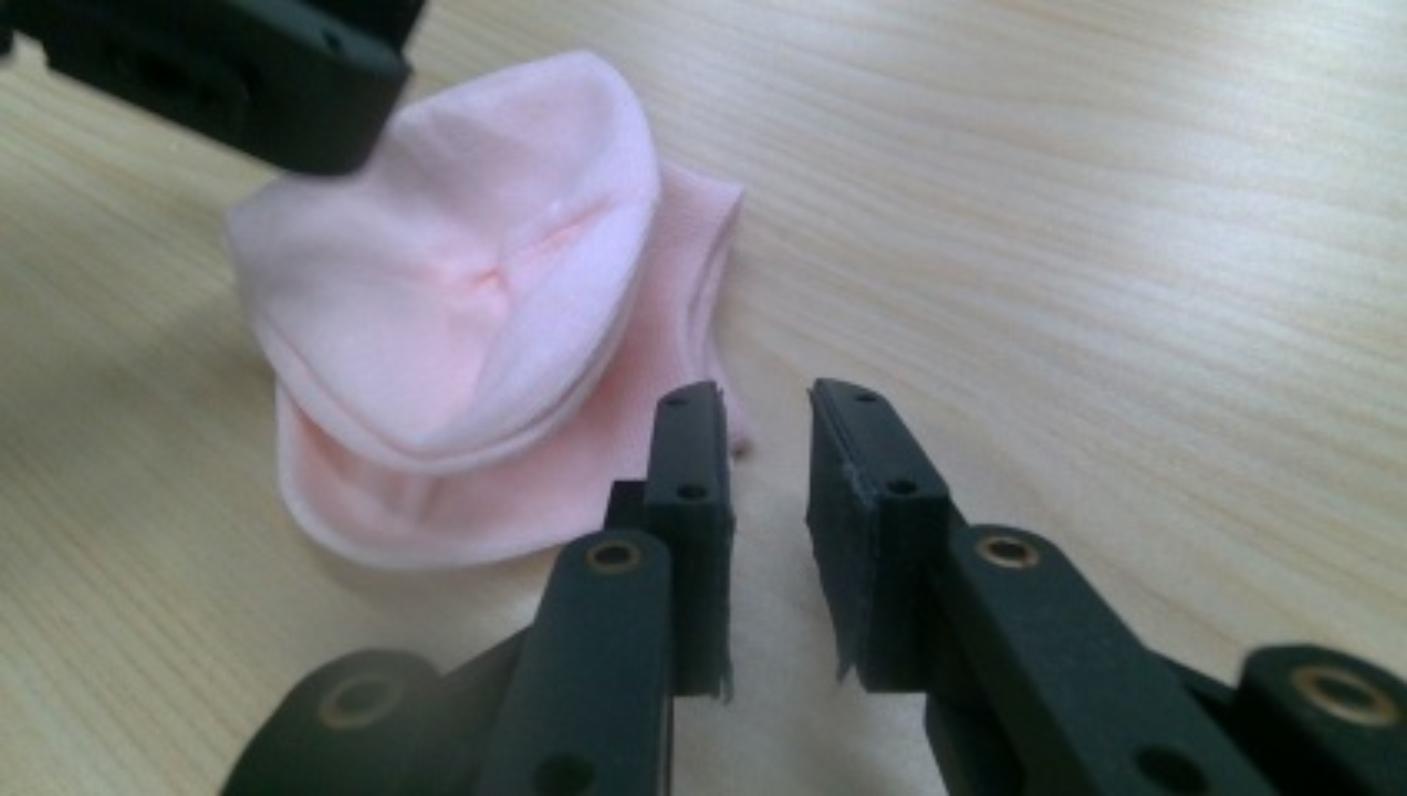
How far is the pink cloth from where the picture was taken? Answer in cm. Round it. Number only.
13

